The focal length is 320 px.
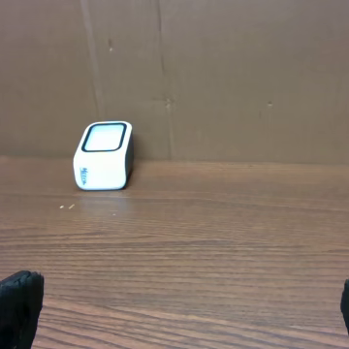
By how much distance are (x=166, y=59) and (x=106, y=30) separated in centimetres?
12.2

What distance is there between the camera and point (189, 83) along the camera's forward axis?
1.919ft

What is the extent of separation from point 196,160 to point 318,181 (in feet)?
0.787

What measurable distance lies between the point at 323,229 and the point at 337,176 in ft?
0.574

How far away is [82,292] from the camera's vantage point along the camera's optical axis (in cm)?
34.6

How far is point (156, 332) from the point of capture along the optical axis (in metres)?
0.294

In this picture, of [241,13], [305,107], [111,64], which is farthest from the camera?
[111,64]

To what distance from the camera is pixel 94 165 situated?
532 millimetres

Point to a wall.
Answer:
(292,67)

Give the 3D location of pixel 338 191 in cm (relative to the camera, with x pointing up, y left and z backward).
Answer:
(-2.8, -26.7, -49.4)

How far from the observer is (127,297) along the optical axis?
0.335 m

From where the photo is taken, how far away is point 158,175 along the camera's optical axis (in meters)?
0.599

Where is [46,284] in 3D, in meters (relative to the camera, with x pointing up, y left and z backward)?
(-0.124, 0.144, -0.362)

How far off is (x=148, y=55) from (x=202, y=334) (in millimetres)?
474

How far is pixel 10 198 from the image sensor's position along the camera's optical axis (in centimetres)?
55.7

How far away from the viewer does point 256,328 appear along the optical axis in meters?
0.285

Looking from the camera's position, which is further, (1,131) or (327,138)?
(1,131)

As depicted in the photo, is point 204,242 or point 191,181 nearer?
point 204,242
